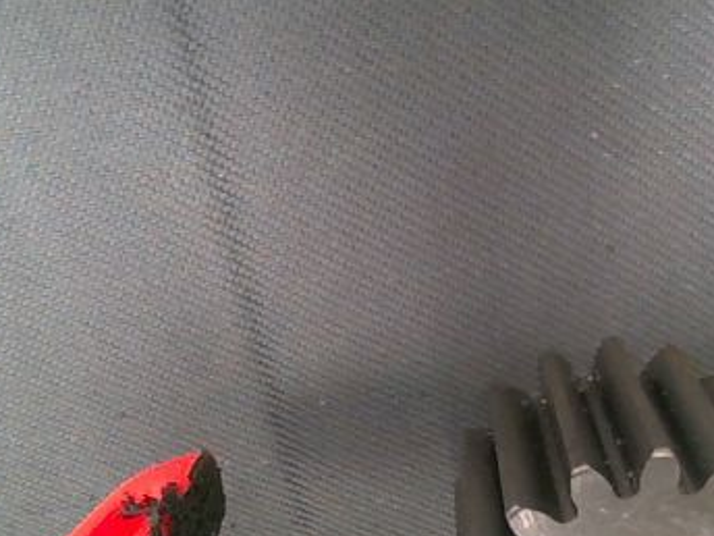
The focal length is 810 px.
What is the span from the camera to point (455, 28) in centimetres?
8.9

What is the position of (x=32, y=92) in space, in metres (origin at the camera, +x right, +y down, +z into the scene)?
(-0.035, -0.019, 0.095)

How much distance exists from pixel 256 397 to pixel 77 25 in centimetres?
4.9

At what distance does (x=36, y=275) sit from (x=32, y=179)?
0.040 ft

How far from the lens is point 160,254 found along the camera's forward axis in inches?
4.02

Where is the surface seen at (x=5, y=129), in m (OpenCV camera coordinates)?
(-0.038, -0.015, 0.097)

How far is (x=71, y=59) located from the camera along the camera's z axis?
0.305ft

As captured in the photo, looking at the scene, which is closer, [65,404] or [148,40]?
[148,40]

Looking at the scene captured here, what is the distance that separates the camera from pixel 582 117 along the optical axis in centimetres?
9.2

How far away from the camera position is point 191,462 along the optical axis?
90 mm

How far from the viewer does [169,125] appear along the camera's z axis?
0.313ft

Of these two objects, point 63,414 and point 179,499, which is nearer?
point 179,499

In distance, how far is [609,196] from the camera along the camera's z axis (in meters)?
0.095

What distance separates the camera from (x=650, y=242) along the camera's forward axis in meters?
0.097

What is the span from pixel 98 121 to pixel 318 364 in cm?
3.9

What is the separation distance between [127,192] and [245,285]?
0.017 meters

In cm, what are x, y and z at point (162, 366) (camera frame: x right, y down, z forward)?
(-2.4, 1.3, 10.9)

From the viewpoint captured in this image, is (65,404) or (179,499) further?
(65,404)

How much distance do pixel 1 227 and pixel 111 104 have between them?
0.021 metres

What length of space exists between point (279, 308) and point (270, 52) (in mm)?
31

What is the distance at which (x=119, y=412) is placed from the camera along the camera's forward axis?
0.367 ft
